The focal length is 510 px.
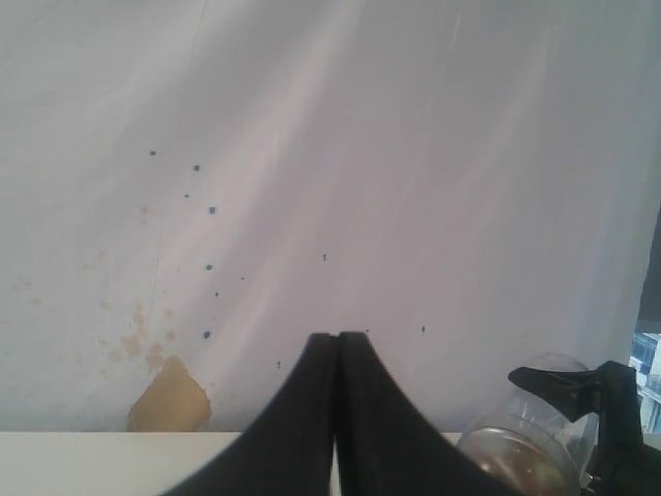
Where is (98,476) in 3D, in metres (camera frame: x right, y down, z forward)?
(-0.285, 0.311, 0.633)

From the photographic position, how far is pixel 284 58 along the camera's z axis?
0.711 m

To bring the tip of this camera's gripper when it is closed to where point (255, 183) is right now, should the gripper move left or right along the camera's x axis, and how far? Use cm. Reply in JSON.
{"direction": "left", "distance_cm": 10.9}

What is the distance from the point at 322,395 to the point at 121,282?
70.0 centimetres

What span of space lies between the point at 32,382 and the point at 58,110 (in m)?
0.379

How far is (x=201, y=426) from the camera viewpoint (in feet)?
2.583

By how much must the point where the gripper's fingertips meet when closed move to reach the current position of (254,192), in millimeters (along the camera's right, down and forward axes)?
(-111, -78, 619)

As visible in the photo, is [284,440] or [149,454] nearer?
[284,440]

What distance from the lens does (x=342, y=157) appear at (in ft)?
2.485

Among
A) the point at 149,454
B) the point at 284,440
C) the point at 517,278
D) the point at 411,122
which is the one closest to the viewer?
the point at 284,440

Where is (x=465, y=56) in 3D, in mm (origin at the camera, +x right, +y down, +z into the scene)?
(205, -254, 772)

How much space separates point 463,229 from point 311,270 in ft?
0.844

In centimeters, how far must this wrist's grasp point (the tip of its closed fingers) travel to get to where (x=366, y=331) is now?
72.4

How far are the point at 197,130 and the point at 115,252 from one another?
0.205 metres

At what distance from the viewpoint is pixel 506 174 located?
82.5 cm

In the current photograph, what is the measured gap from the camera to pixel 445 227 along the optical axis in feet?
2.693

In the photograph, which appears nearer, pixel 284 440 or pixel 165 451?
pixel 284 440

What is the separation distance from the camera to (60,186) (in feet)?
2.222

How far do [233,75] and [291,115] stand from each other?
0.311 ft

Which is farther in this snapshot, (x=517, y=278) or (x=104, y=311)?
(x=517, y=278)

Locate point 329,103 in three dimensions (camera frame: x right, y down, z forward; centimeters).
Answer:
(0.1, -17.5, 73.8)

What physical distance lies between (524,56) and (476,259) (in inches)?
12.91

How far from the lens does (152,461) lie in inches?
26.68

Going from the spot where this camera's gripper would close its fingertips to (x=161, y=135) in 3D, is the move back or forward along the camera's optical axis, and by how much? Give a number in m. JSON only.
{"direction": "forward", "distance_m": 0.574}

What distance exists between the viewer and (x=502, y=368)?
2.955 feet

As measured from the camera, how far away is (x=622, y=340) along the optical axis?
0.945 metres

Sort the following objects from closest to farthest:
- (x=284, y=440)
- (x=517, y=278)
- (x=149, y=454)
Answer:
(x=284, y=440), (x=149, y=454), (x=517, y=278)
